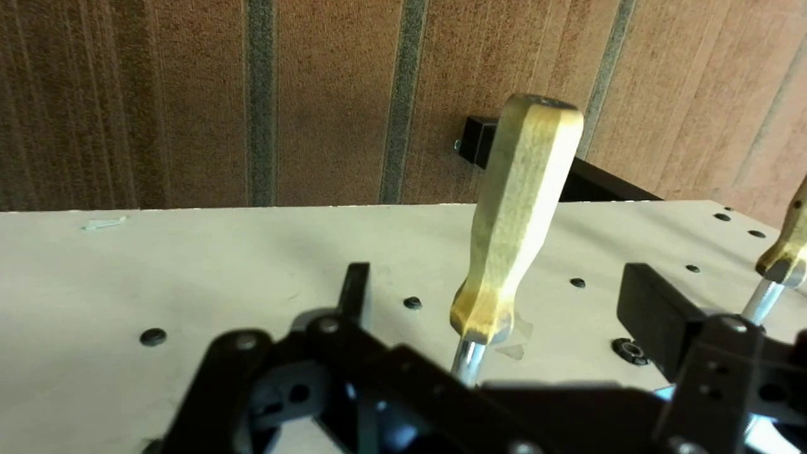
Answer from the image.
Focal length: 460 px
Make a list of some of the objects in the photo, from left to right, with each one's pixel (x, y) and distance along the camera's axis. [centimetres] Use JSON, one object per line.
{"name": "black round nut", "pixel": [152, 337], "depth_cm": 26.9}
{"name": "wooden handle screwdriver", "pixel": [536, 140], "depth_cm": 19.1}
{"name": "black metal bracket", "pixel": [586, 181], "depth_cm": 85.1}

